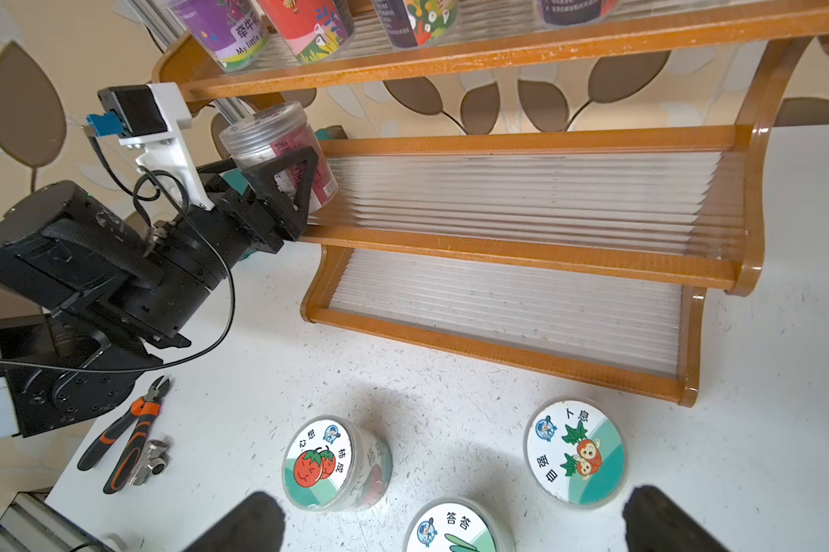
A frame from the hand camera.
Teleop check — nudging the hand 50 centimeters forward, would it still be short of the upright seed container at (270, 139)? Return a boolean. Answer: false
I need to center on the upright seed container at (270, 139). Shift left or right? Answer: left
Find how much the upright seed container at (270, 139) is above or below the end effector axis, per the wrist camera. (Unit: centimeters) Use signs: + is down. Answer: -7
